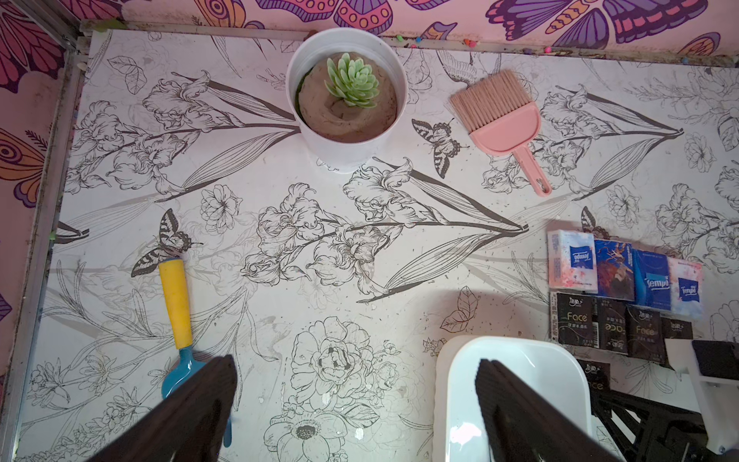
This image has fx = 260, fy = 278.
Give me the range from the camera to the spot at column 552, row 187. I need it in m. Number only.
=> 0.398
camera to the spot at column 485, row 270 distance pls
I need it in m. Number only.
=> 0.369
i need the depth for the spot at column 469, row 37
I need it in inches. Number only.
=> 17.5
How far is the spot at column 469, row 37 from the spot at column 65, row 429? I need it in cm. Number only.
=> 75.7
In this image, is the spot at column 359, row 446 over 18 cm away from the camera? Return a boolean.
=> True
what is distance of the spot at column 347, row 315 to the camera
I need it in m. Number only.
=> 0.345
